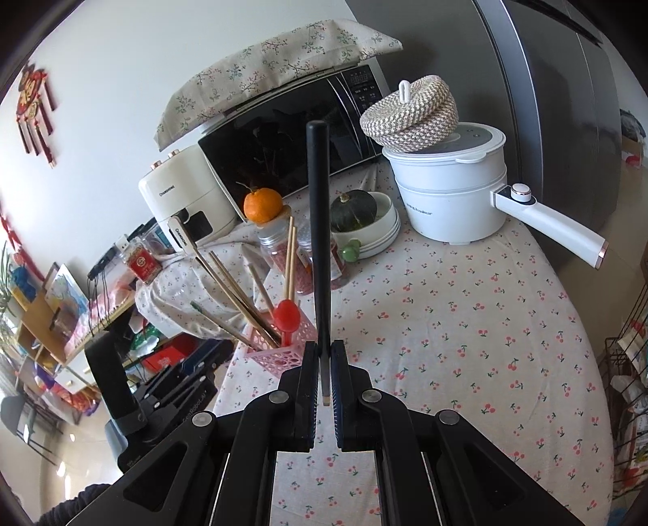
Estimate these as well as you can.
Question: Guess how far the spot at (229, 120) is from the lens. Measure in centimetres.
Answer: Maybe 43.7 cm.

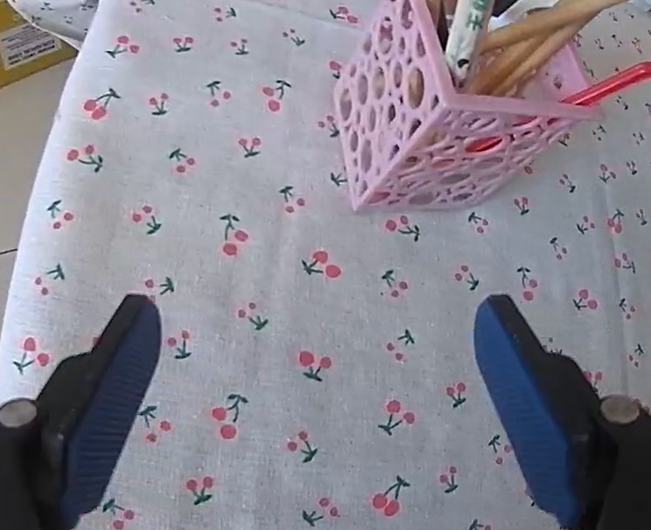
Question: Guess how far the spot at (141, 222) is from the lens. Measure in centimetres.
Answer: Maybe 21.8 cm.

